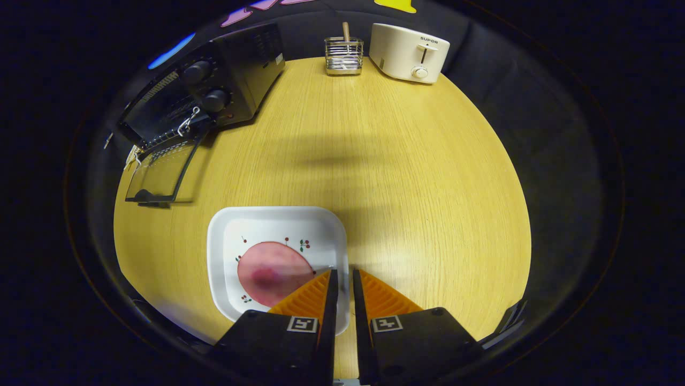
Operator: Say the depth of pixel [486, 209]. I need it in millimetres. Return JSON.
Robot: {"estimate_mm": 179}
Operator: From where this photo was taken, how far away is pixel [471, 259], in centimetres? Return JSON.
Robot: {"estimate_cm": 15}
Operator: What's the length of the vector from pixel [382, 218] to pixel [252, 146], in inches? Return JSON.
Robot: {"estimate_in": 8}
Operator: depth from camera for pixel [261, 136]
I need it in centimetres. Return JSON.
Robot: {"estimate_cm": 21}
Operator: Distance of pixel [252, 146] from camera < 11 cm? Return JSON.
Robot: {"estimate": false}
